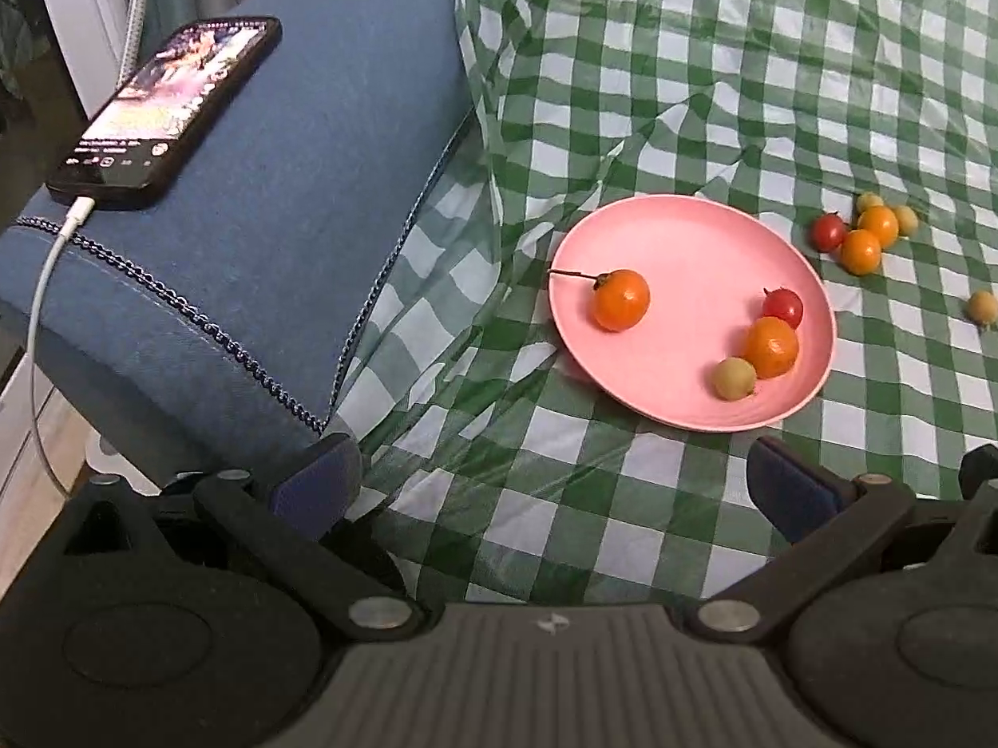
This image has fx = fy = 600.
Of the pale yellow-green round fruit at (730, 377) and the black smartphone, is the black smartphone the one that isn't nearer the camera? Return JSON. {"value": "no"}
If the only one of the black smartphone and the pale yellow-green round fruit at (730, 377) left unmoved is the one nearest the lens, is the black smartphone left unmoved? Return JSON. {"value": "yes"}
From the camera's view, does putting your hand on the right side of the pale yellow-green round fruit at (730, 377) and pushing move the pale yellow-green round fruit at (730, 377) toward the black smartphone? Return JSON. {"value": "yes"}
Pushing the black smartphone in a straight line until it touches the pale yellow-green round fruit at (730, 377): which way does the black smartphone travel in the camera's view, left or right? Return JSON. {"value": "right"}
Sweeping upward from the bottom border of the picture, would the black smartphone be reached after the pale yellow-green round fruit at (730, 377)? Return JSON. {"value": "yes"}
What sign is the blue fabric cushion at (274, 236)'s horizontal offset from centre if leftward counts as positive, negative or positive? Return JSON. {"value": "positive"}
